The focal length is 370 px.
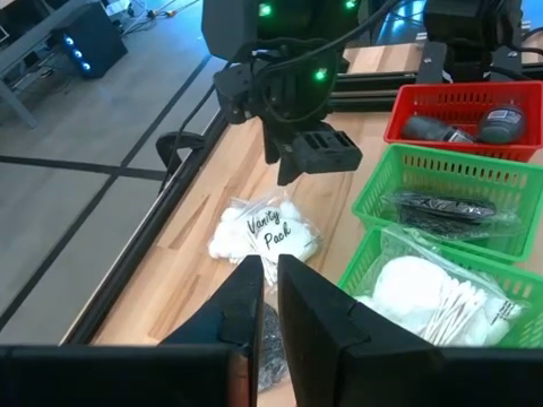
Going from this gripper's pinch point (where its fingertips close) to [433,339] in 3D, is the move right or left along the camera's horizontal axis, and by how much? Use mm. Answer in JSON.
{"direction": "right", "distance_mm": 116}

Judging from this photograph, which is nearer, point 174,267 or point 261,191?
point 174,267

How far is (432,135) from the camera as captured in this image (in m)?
0.45

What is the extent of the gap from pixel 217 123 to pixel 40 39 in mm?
3170

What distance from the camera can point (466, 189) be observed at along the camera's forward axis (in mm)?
412

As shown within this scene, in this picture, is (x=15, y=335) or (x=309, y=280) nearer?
(x=309, y=280)

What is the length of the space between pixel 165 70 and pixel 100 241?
5.739 feet

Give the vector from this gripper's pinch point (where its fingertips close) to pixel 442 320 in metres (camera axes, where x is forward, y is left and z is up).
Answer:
(0.165, -0.123, -0.065)

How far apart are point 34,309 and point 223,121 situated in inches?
62.27

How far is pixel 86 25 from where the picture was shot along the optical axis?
3.11m

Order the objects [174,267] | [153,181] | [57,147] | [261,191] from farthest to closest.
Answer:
1. [57,147]
2. [153,181]
3. [261,191]
4. [174,267]

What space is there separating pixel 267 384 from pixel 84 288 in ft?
5.21

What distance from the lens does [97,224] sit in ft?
6.32

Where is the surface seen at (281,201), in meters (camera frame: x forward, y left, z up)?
(0.479, -0.011, 0.002)

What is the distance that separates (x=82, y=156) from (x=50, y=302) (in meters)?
1.17

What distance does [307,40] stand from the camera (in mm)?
293

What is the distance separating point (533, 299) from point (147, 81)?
3.11m

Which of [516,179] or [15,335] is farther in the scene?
[15,335]

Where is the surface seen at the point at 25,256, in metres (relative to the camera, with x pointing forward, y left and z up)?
(1.918, 1.374, -0.293)

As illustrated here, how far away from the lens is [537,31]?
591 millimetres

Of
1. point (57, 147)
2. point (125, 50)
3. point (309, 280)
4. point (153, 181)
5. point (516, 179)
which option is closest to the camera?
point (309, 280)

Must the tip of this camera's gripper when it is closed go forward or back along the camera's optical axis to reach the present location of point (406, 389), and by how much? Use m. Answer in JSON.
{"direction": "back", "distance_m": 0.068}

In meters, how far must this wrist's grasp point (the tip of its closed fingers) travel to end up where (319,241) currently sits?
0.33

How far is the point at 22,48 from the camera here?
2.80m

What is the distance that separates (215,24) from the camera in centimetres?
27.0

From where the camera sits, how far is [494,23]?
42.1cm

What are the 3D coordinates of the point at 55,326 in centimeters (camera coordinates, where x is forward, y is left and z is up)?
(154.2, 96.2, -54.8)
